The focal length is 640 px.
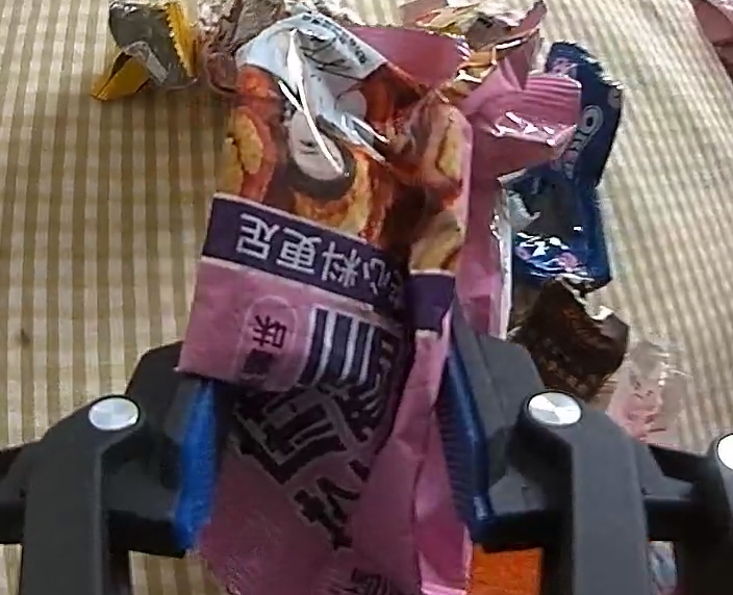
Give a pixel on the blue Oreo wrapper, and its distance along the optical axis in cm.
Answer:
[560, 185], 30.4 cm

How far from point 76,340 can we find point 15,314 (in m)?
0.027

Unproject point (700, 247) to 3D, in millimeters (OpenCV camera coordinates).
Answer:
(194, -19, 340)

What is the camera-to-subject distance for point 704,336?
1.041 feet

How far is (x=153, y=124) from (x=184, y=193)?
37mm

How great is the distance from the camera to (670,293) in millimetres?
320

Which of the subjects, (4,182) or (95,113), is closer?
(4,182)

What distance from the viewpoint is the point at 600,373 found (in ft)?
0.851

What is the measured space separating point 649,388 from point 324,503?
191 mm

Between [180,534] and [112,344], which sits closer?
[180,534]

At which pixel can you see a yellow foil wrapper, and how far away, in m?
(149,55), 0.235 m

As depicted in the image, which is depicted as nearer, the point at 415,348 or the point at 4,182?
the point at 415,348

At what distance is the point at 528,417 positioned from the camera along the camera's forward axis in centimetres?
8.1

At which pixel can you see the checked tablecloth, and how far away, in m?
(8,164), 0.237 m

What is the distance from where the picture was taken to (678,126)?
0.368 metres

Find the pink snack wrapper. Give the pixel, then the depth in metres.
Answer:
(331, 311), 0.095 metres

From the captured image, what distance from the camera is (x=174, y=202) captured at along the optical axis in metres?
0.258

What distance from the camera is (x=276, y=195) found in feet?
0.309

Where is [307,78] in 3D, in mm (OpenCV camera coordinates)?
(-10, -37, 103)

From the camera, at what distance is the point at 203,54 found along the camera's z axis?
0.238m

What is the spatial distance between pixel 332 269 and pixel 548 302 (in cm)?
18.1
